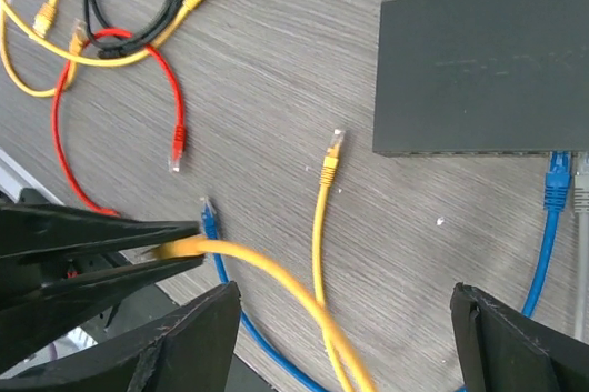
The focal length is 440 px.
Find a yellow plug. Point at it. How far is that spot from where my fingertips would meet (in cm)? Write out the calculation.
Where the fingertips would meet: at (345, 294), depth ≈ 14.9 cm
Yellow plug: at (45, 19), depth ≈ 46.8 cm
Ahead = object depth - fingertip depth = 46.8 - 14.9 = 31.9 cm
Right of the fingertips ≈ -33.3 cm
Down from the fingertips ≈ -26.0 cm
Distance = sqrt(ahead^2 + right^2 + down^2) = sqrt(31.9^2 + (-33.3)^2 + (-26.0)^2) = 52.9 cm
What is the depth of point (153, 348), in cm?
8.8
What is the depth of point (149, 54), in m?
0.41
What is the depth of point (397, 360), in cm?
31.5
